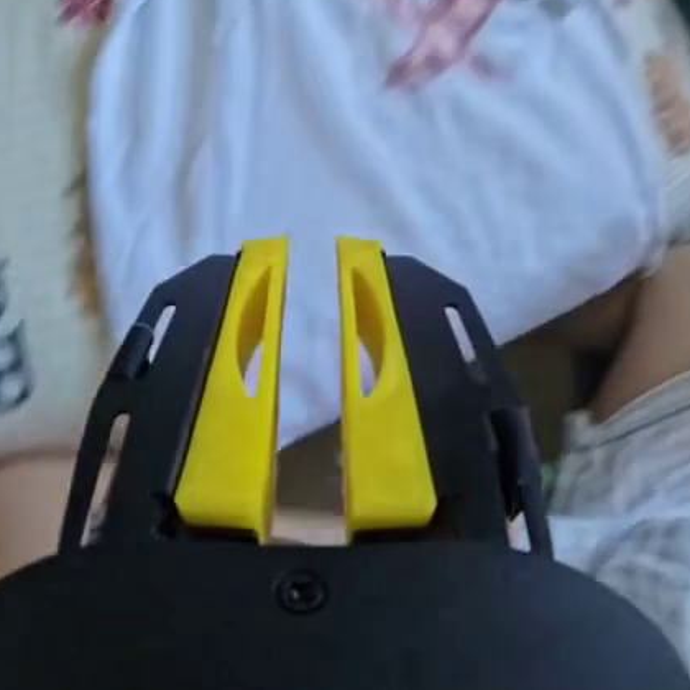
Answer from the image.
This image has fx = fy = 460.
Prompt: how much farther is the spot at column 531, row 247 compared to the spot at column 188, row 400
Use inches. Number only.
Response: 13.5

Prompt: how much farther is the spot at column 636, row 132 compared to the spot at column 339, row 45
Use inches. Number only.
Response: 7.2

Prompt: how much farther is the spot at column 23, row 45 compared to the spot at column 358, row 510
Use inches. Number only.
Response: 5.8

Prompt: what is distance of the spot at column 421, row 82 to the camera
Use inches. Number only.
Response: 13.6

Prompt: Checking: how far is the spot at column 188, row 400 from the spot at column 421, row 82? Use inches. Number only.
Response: 14.4

